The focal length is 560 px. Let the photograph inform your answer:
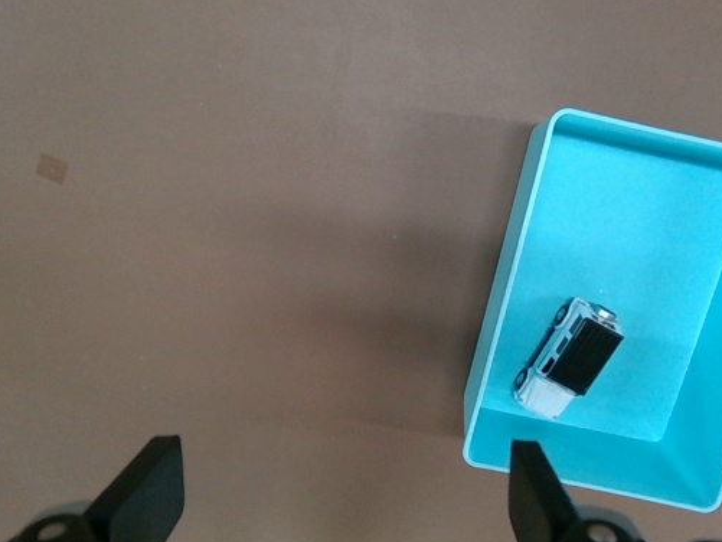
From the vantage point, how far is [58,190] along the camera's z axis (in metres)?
0.577

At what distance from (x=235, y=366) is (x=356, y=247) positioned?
0.186 metres

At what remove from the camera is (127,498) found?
0.123 m

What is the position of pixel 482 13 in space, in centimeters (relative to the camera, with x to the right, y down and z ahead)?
(11.2, -23.9, 50.3)

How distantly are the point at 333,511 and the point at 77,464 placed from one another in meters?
0.297

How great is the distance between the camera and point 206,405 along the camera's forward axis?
2.045 feet

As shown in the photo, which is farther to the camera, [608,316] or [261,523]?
[261,523]

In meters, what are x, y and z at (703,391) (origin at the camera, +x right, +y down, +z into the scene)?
(0.339, 0.119, 0.535)

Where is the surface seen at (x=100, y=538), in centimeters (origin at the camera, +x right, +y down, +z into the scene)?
(-5.3, 5.4, 11.7)

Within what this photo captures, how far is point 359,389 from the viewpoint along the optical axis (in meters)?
0.605

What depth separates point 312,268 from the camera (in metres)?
0.576

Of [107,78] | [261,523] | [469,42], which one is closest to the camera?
[469,42]

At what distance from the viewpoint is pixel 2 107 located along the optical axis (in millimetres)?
561

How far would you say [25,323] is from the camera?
0.616 m

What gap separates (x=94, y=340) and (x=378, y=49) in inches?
16.77

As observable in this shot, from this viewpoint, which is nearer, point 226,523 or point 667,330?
point 667,330

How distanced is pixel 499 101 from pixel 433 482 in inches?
16.30

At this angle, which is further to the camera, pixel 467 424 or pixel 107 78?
pixel 107 78

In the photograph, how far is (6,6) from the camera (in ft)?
1.761

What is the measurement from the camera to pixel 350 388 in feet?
1.985

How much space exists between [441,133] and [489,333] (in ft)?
0.644

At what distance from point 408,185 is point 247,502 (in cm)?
40.3

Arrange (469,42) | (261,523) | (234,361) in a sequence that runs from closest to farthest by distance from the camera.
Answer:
(469,42) → (234,361) → (261,523)
